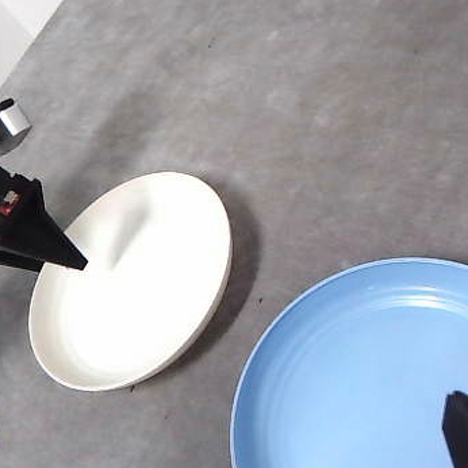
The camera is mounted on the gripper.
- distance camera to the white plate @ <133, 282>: 52.3 cm
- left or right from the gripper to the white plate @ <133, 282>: left
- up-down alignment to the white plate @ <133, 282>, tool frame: down: 13.0 cm
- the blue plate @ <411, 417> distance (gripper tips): 26.4 cm
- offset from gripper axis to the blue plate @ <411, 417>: right: 11.1 cm; down: 13.8 cm
